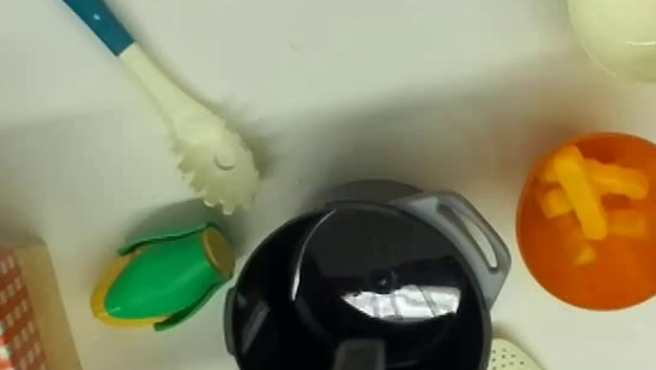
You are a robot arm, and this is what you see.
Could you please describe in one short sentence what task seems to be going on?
It seems to be a task of handling toy food and kitchen items on a white surface, though the exact goal isn't clear.
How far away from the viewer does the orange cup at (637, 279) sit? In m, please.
Approx. 0.371 metres.
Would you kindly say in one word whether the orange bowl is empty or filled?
Filled
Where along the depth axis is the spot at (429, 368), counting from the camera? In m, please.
Approx. 0.437 metres.
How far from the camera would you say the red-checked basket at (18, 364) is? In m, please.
Approx. 0.409 metres.
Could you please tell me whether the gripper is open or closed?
The gripper's fingers can't be clearly seen in this photo, so I can't tell whether it is open or closed.
